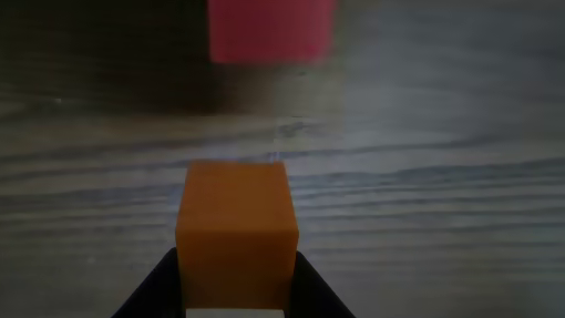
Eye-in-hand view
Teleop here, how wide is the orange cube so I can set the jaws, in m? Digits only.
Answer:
0.028
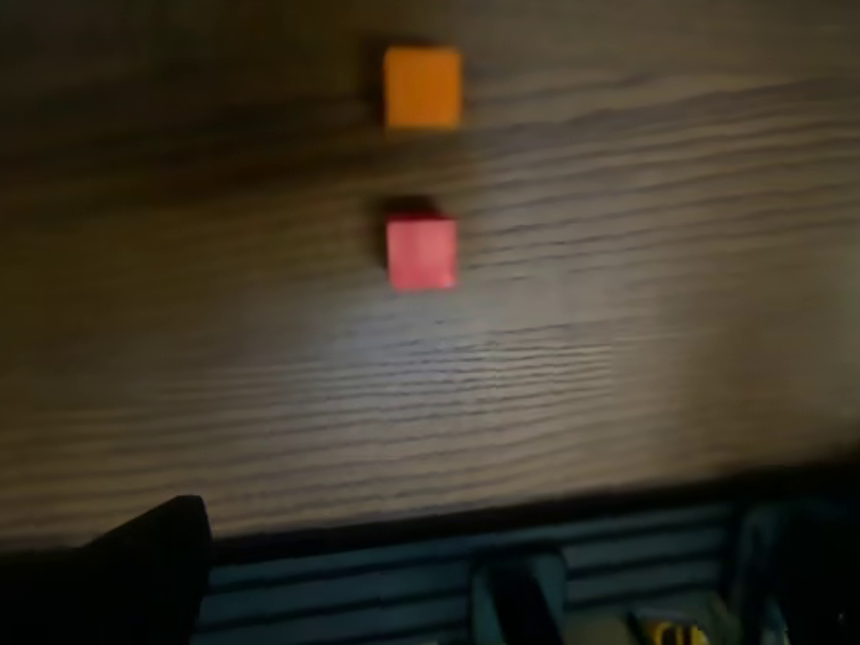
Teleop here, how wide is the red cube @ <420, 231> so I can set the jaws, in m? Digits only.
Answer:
0.025
